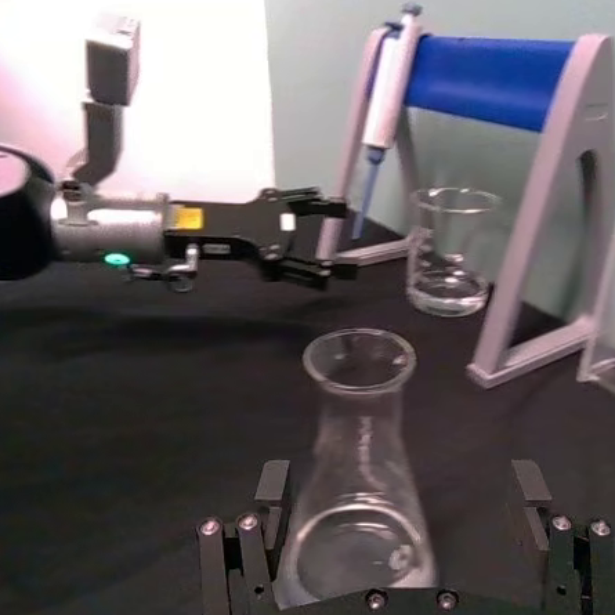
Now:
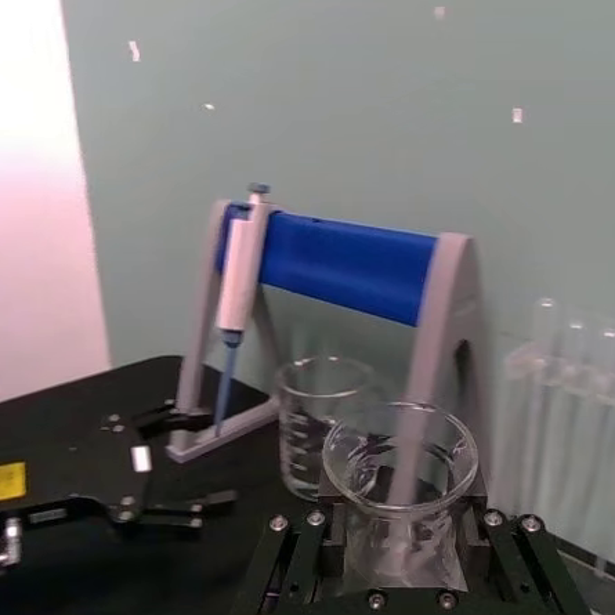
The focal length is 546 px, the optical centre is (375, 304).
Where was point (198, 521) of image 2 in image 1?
[327, 272]
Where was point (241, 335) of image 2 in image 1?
[383, 153]
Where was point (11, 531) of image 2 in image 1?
[191, 251]
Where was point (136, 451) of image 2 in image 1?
[283, 216]
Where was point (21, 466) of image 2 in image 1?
[200, 210]
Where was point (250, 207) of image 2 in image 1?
[402, 27]
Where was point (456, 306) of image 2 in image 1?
[586, 110]
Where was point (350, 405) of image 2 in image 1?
[474, 224]
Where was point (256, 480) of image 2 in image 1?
[384, 291]
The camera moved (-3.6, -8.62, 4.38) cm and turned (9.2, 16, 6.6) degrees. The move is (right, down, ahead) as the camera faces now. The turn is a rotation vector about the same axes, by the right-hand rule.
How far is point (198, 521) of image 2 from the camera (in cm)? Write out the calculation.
Match in image 1: (327, 272)
Lens distortion: small
With the camera's turn undone = (327, 272) rotated by (-9.2, -16, -6.6) degrees = (166, 377)
Shift in y = 377 - 521 = -144 px
Pixels from centre = 377 - 304 = 73 px
Depth = (focal length * move down - pixels from centre * move ahead) / shift = (546 * (-8.62) - 73 * 4.38) / (-144) = (-4706.52 - 319.74) / (-144) = -5026.26 / (-144) = 34.9 cm
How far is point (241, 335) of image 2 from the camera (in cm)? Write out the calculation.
Match in image 1: (383, 153)
Lens distortion: small
With the camera's turn undone = (383, 153) rotated by (-9.2, -16, -6.6) degrees = (216, 249)
Shift in y = 249 - 335 = -86 px
Pixels from centre = 249 - 304 = -55 px
Depth = (focal length * move down - pixels from centre * move ahead) / shift = (546 * (-8.62) - (-55) * 4.38) / (-86) = (-4706.52 - (-240.9)) / (-86) = -4465.62 / (-86) = 51.9 cm
